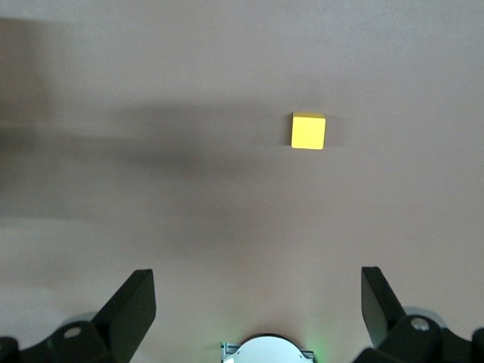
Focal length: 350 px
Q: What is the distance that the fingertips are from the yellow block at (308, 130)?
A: ~0.389 meters
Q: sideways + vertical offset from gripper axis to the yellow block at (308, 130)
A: 0.056 meters to the right; 0.039 meters up
